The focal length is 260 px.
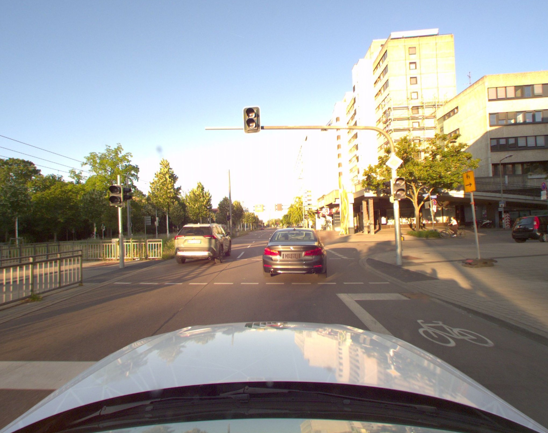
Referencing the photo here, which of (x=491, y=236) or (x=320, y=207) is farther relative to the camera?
(x=320, y=207)

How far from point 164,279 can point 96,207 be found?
26735 mm

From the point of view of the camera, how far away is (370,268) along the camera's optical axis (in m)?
9.11

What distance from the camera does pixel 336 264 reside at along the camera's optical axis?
1017 cm

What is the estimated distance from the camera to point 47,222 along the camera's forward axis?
154 feet

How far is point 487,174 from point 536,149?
6.71m

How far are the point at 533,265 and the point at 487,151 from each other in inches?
1539

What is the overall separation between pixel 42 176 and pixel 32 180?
3.42 m

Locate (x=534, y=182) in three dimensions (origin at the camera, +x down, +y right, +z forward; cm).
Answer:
(-430, 3319, 3501)

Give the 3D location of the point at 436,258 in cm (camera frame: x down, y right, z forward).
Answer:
(161, 619, 1025)

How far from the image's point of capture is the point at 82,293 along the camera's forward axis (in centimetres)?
594

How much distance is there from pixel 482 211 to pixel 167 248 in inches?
1687

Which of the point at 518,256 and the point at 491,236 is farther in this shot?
the point at 491,236

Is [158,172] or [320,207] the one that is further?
[320,207]

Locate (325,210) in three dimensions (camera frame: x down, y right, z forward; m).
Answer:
(-1.09, 9.43, 48.62)

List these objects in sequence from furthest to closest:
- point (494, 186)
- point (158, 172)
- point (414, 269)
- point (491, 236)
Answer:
point (494, 186), point (491, 236), point (158, 172), point (414, 269)

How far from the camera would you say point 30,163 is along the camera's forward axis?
242 ft

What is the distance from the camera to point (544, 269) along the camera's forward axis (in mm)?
7185

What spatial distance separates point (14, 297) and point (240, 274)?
17.6 ft

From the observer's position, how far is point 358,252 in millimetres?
14252

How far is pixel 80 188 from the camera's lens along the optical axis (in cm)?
5427

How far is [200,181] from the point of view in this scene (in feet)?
92.9

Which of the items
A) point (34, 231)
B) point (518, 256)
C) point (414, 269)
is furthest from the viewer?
point (34, 231)
